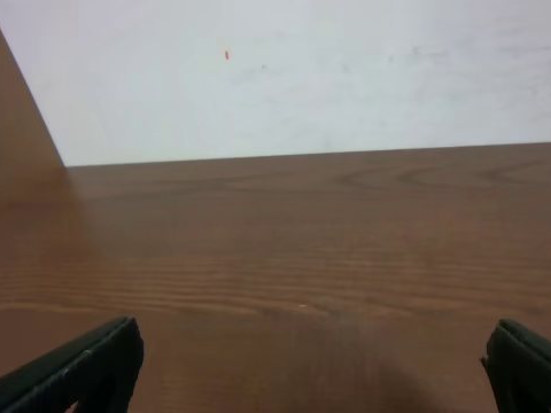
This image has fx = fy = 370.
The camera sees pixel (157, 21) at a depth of 55.2 centimetres.
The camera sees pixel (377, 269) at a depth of 35.8 centimetres.
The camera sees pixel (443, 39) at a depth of 48.9 centimetres.
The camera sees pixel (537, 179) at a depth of 45.0 centimetres.
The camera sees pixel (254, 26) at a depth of 53.1 centimetres.
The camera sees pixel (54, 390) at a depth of 7.1 centimetres.
